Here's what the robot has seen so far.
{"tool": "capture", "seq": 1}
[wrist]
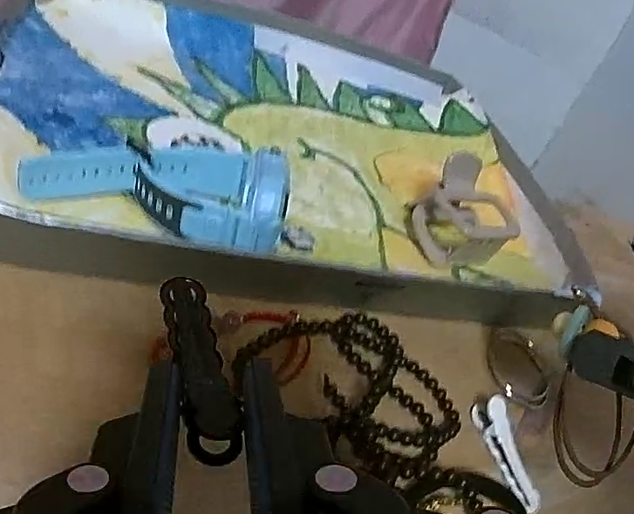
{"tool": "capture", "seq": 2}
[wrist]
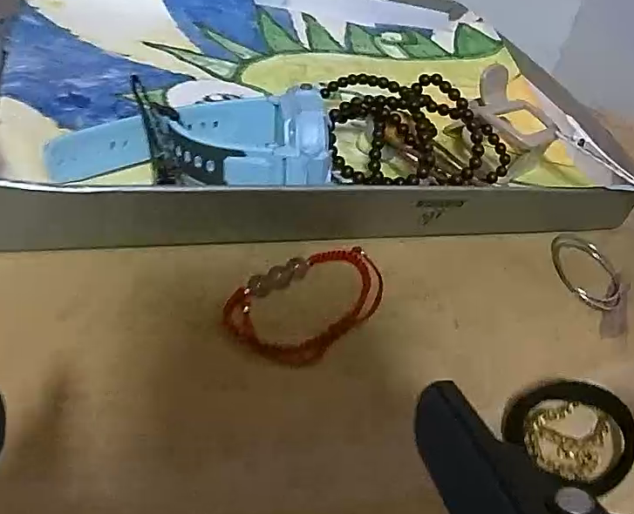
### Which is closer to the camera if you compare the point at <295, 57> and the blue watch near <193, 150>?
That's the blue watch near <193, 150>.

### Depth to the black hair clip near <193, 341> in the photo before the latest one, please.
I'd say 0.131 metres.

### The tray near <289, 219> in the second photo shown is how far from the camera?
The depth is 0.195 metres.

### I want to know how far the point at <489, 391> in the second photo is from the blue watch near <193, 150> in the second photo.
Straight line: 0.142 metres.

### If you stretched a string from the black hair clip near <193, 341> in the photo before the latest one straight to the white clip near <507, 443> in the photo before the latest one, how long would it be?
I'd say 0.162 metres.

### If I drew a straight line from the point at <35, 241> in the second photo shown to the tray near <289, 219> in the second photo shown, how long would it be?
approx 0.092 metres

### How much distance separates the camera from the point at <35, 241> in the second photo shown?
0.168 metres or so.

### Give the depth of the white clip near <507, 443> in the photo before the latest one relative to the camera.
It's 0.221 metres away.

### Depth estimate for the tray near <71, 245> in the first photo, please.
That's 0.175 metres.

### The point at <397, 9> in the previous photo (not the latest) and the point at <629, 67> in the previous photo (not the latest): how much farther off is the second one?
The point at <629, 67> in the previous photo (not the latest) is farther by 0.178 metres.

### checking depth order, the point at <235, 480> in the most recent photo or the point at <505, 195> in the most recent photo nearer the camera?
It's the point at <235, 480> in the most recent photo.

